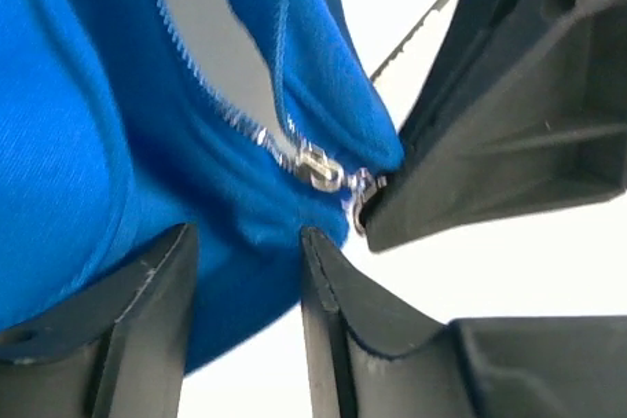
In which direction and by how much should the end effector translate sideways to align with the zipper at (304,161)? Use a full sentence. For the fingers to line up with the zipper at (304,161), the hand should shift 1.6 cm right.
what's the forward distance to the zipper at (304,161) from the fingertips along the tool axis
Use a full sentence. The fingertips would come level with the zipper at (304,161) after a forward move of 1.5 cm.
